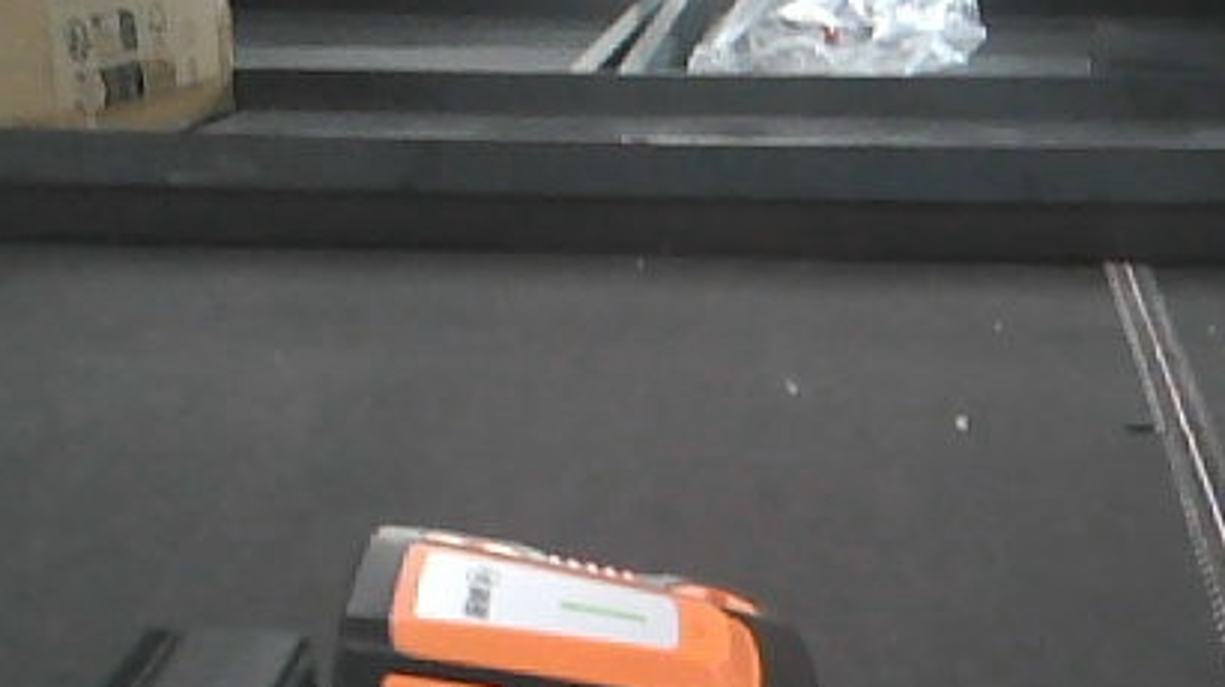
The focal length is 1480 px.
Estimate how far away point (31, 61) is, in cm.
97.3
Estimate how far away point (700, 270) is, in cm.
93.0
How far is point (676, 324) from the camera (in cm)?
85.4
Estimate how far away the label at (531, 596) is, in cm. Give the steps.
Physical size ≈ 5.5 cm
Edge pixels: (419, 583), (677, 615)
Size in pixels = sqrt((677 - 419)^2 + (615 - 583)^2) = 260 px
Distance from the camera = focal length * physical size / size in pixels = 1480 * 5.5 / 260 = 31.3 cm
